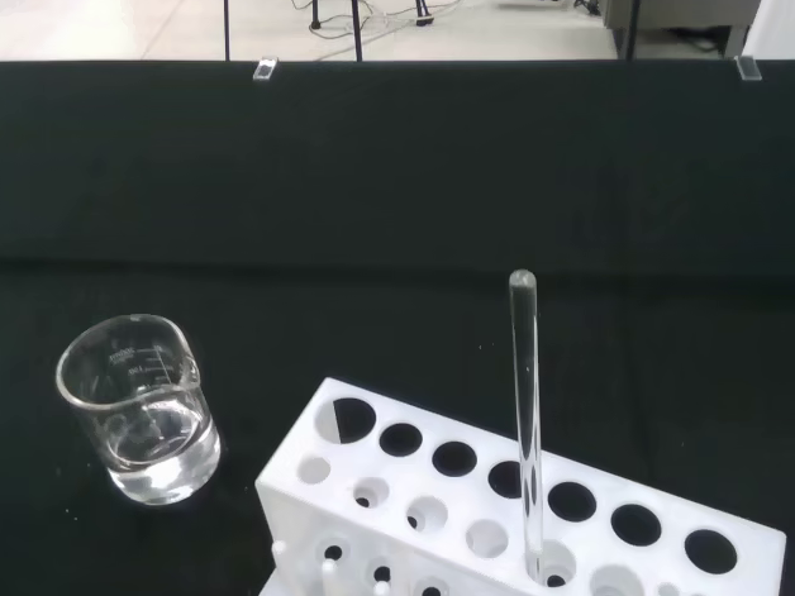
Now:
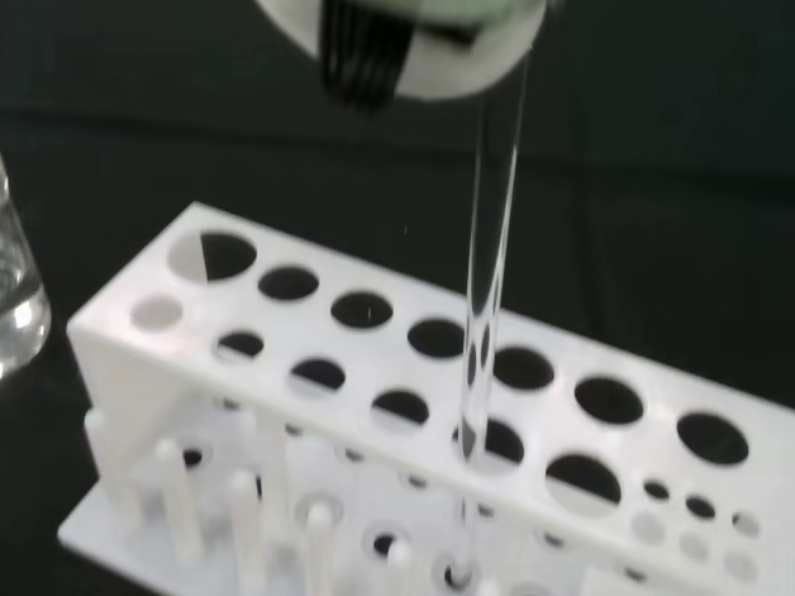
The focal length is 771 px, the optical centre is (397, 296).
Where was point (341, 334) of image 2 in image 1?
[440, 480]
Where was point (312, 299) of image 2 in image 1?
[418, 452]
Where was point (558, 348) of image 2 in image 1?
[598, 483]
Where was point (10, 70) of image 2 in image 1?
[157, 222]
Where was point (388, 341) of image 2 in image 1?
[474, 483]
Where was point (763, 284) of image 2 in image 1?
[782, 378]
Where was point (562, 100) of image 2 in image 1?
[606, 209]
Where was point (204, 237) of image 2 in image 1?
[335, 402]
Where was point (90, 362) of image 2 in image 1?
[269, 504]
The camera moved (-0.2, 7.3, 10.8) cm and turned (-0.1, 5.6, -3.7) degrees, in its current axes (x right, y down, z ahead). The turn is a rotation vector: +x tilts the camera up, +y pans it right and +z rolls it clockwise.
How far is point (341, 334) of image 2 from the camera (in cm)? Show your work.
Same point in image 1: (440, 480)
Lens distortion: small
Without the rotation = (440, 480) rotated by (0.1, -5.6, 3.7) degrees = (353, 479)
Shift in y = 479 - 334 = 145 px
Pixels from centre = 479 - 296 = 183 px
Depth = (focal length * move down - pixels from centre * move ahead) / shift = (771 * 7.3 - 183 * 10.8) / 145 = (5628.3 - 1976.4) / 145 = 3651.9 / 145 = 25.2 cm
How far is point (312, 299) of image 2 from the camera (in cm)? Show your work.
Same point in image 1: (418, 452)
Lens distortion: small
Without the rotation = (418, 452) rotated by (0.1, -5.6, 3.7) degrees = (332, 450)
Shift in y = 450 - 299 = 151 px
Pixels from centre = 450 - 296 = 154 px
Depth = (focal length * move down - pixels from centre * move ahead) / shift = (771 * 7.3 - 154 * 10.8) / 151 = (5628.3 - 1663.2) / 151 = 3965.1 / 151 = 26.3 cm
